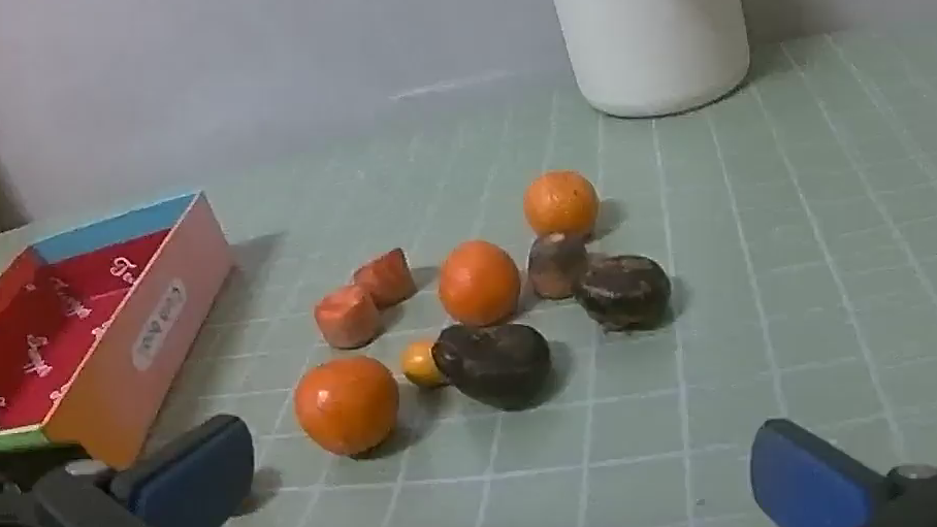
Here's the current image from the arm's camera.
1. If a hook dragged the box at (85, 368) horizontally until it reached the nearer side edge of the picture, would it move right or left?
left
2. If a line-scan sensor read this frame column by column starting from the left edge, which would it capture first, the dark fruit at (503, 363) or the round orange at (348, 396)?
the round orange
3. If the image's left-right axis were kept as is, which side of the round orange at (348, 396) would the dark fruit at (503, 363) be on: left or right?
right
